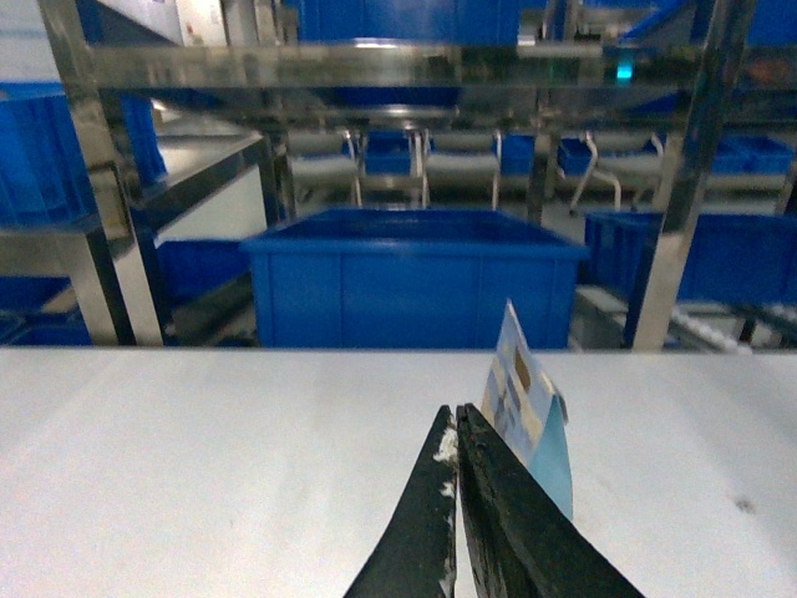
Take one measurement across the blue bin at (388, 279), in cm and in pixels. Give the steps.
Physical size ≈ 44.2 cm
Edges: (253, 279), (575, 279)
Apparent size = 575 − 253 = 322 px
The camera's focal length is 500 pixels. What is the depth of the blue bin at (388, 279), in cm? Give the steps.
Distance = focal length × physical size / apparent size = 500 × 44.2 / 322 = 68.6 cm
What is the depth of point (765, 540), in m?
0.396
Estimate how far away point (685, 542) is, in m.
0.395
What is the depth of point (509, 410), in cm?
38.7
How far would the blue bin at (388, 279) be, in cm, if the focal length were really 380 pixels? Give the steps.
Distance = focal length × physical size / apparent size = 380 × 44.2 / 322 = 52.2 cm
